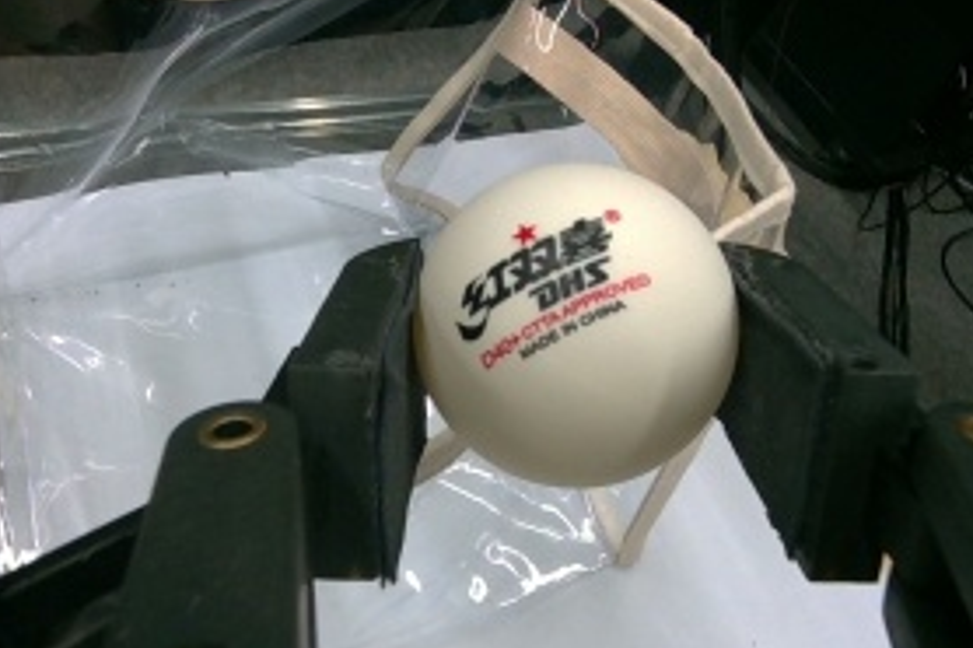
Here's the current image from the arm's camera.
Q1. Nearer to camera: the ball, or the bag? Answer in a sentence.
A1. It looks like the ball is nearer.

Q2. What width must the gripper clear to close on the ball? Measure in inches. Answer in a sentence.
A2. I'd put it at 1.5 inches.

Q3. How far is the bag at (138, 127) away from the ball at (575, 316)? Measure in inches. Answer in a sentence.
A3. My estimate is 11.1 inches.

